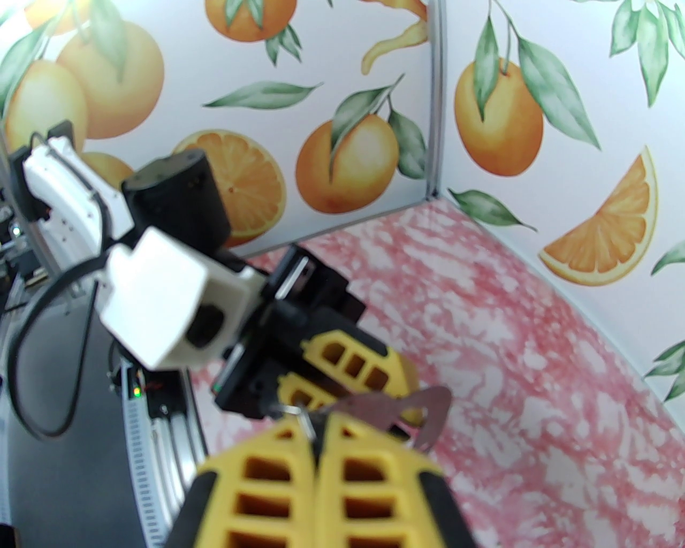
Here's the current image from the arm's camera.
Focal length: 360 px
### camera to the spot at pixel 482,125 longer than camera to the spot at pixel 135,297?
Yes.

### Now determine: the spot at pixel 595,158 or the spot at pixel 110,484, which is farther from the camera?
The spot at pixel 595,158.

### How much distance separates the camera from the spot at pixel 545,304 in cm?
59.1 centimetres.

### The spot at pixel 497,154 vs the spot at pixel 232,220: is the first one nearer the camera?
Yes.

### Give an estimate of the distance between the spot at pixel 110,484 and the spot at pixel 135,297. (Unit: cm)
50.6 centimetres.

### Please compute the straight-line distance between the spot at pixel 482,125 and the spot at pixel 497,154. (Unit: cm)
7.7 centimetres.

